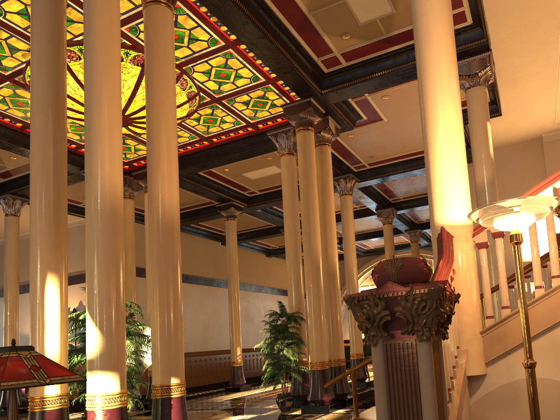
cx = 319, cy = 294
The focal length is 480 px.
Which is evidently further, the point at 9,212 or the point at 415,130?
the point at 9,212

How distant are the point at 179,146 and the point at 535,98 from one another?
26.9 feet

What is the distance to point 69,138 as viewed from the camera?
10.5m

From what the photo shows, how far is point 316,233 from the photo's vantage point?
353 inches

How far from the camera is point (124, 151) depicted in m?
11.4

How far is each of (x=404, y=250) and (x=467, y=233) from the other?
71.0ft

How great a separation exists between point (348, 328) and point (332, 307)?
17320mm

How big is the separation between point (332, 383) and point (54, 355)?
3.43 metres

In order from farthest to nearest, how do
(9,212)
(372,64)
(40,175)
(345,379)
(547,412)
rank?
(9,212), (345,379), (372,64), (40,175), (547,412)

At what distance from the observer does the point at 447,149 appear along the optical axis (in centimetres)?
398

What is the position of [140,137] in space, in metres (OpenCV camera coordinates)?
(-4.06, -3.55, 10.75)

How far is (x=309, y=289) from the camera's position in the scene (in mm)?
8842

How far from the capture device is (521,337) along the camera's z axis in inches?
147

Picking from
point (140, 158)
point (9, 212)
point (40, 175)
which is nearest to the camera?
point (40, 175)

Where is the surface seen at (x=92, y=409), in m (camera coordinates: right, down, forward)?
(-2.04, 1.05, 4.34)

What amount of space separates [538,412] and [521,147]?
11900 millimetres

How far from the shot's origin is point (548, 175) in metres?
12.5

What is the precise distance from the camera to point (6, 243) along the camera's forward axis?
12836 millimetres

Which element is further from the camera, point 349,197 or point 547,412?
point 349,197

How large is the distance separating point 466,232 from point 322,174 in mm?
6348

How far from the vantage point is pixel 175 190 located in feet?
17.8

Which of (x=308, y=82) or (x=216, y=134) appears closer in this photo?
(x=308, y=82)

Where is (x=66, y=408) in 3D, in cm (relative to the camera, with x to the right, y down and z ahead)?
(-255, 116, 487)
